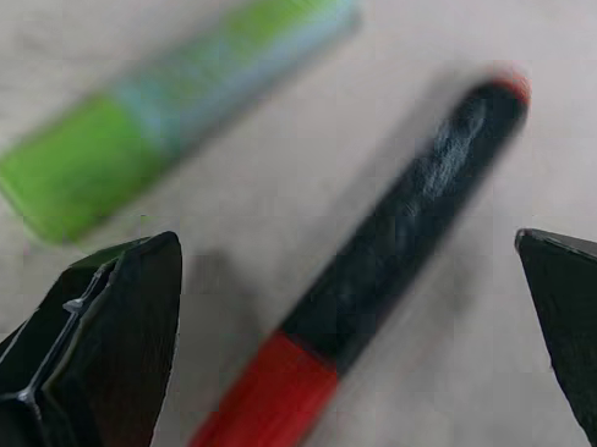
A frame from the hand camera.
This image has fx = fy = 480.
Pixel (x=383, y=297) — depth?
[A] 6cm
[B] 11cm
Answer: [B]
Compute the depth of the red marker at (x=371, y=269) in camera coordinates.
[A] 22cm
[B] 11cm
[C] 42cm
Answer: [B]
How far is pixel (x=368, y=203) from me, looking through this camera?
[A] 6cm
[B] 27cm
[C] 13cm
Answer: [C]
